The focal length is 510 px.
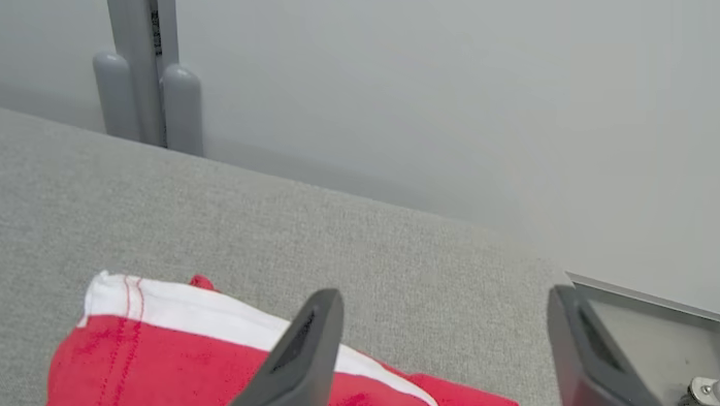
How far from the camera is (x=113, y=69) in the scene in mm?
620

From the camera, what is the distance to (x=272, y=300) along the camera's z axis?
1.007ft

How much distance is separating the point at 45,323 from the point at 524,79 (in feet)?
1.620

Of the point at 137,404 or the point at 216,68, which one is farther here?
the point at 216,68

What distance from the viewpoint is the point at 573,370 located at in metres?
0.084

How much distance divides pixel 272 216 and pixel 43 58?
430mm

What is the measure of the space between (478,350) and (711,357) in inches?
30.33

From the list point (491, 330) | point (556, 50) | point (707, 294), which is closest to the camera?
point (491, 330)

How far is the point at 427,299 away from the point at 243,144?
43.2cm

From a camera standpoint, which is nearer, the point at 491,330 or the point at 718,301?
the point at 491,330

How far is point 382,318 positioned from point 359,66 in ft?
1.172

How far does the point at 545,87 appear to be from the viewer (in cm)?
57.0

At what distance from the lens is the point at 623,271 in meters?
0.761

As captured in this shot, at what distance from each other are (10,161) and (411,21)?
373 mm

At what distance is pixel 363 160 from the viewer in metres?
0.690

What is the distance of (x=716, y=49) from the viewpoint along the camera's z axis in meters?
0.501

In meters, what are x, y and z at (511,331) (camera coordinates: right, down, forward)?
(0.105, 0.090, 0.340)

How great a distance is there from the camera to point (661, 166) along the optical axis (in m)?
0.609

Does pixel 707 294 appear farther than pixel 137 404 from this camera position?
Yes

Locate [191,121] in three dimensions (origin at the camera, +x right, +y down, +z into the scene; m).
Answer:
(-0.200, -0.096, 0.663)

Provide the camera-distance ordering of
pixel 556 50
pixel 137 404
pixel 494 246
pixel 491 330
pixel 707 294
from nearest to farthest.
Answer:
1. pixel 137 404
2. pixel 491 330
3. pixel 494 246
4. pixel 556 50
5. pixel 707 294

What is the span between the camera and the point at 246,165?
72.5 cm

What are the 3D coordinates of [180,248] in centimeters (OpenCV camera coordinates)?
(-10.6, 2.8, 32.1)
